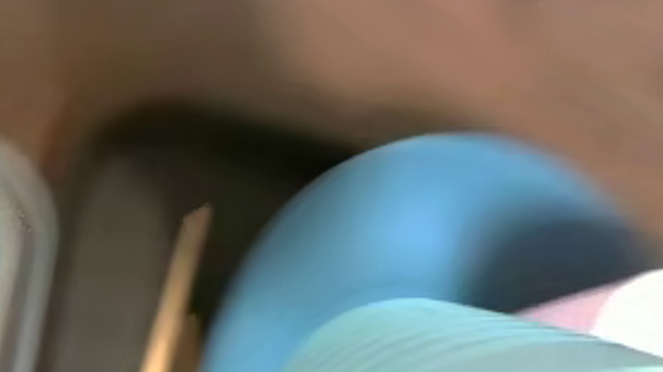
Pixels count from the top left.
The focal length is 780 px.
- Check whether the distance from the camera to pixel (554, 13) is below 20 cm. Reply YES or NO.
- NO
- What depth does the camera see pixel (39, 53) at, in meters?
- approx. 0.26 m
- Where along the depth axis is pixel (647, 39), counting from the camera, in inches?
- approx. 17 in
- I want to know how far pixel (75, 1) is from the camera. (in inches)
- approx. 11 in
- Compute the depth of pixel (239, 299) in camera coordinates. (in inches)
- approx. 11 in
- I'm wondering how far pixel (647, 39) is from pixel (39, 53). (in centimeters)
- approx. 30 cm
